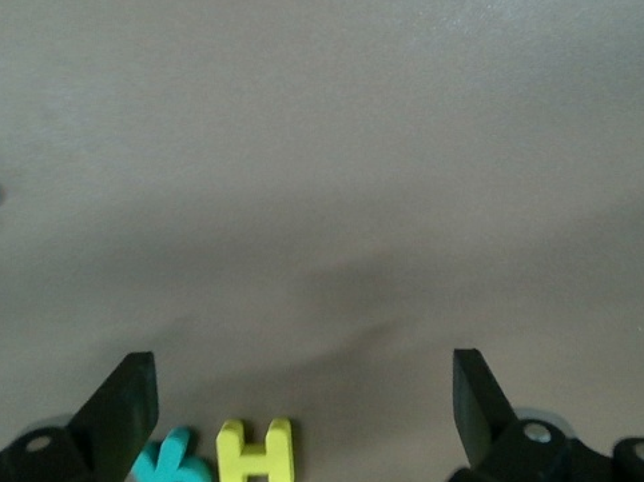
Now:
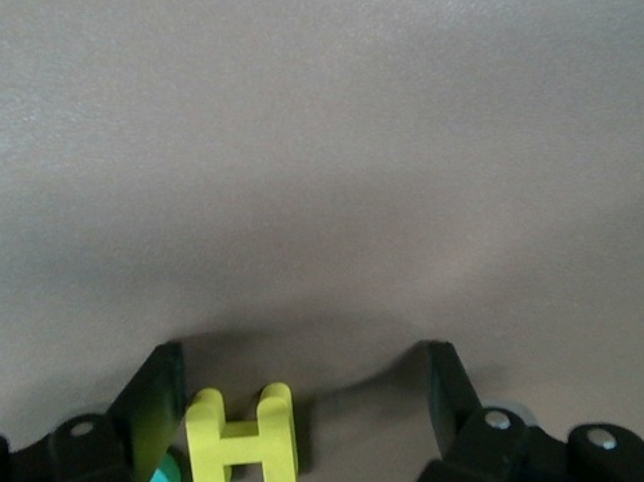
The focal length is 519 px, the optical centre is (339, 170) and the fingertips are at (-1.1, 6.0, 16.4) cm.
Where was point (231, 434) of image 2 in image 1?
[247, 452]
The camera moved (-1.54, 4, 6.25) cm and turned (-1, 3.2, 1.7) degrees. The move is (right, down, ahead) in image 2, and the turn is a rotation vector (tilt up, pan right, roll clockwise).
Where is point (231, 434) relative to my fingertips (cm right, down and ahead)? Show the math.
In image 1: (247, 452)
Lens distortion: small, but the shift is too small to rely on once the turn is undone
Depth ≈ 14.7 cm
Right of the camera = (x − centre x) × depth / focal length = (231 − 339) × 14.7 / 519 = -3.1 cm
Down from the camera = (y − centre y) × depth / focal length = (434 − 170) × 14.7 / 519 = 7.5 cm
Offset = (right, down, depth) − fingertips = (-3.1, 7.5, 14.7) − (-1.1, 6.0, 16.4) = (-2.0, 1.5, -1.7) cm
Is that point where the fingertips would close? maybe
